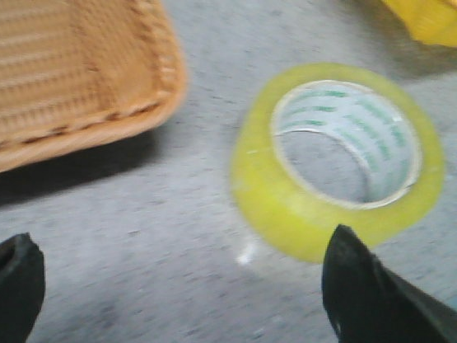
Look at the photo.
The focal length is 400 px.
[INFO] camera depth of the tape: 24.9 cm.
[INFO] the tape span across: 11.9 cm.
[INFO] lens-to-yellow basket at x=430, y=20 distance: 29.2 cm.
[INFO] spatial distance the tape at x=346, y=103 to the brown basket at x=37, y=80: 19.5 cm.
